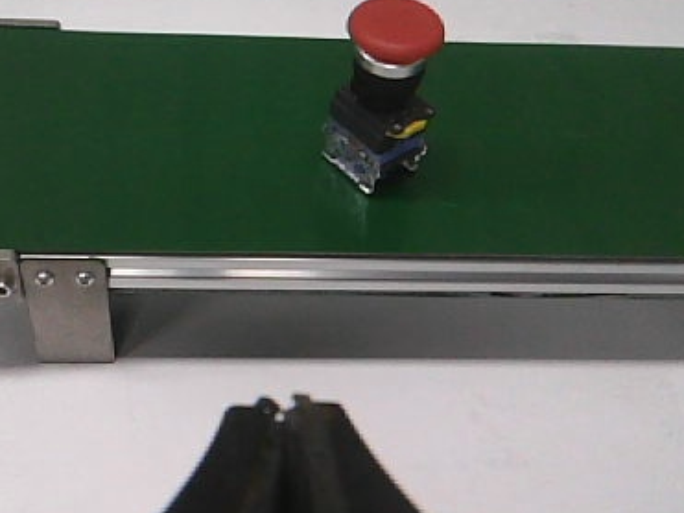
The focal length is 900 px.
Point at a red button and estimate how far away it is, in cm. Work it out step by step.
Location: (397, 30)
Edge pixels: (349, 30), (443, 30)
Size in the image = 443 - 349 = 94 px
True size ≈ 3.6 cm
Distance = focal length * true size / size in the image = 900 * 3.6 / 94 = 34.5 cm
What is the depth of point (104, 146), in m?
0.397
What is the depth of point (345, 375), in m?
0.409
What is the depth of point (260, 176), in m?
0.392
